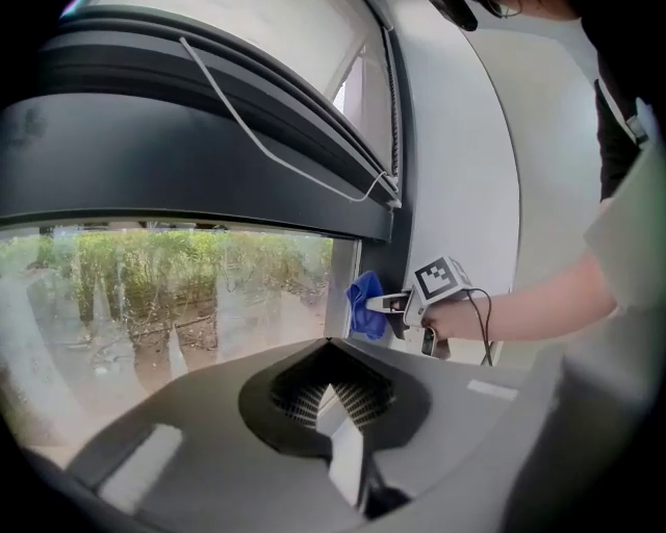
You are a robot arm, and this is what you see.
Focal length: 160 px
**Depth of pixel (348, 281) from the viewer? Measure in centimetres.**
42.7 cm

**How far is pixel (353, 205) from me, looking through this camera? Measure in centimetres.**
20.5 cm

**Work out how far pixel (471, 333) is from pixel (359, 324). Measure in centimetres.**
21.4 cm

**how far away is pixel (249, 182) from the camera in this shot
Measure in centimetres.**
9.3 cm

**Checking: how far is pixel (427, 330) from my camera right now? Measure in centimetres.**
21.8 cm

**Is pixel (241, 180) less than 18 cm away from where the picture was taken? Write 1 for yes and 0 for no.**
1

